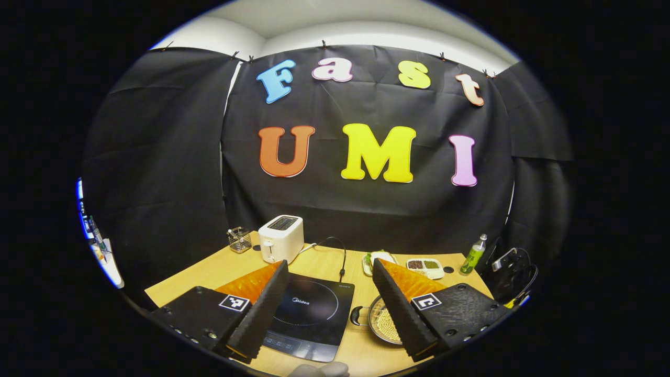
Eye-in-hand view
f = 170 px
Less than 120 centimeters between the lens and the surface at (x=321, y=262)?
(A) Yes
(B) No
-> (A) Yes
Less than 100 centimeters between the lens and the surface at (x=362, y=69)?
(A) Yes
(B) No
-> (A) Yes
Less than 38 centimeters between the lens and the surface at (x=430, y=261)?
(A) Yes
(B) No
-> (B) No
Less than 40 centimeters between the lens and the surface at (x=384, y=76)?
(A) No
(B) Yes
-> (A) No
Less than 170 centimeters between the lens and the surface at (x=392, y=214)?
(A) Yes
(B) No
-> (A) Yes
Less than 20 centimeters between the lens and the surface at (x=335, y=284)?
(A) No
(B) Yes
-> (A) No
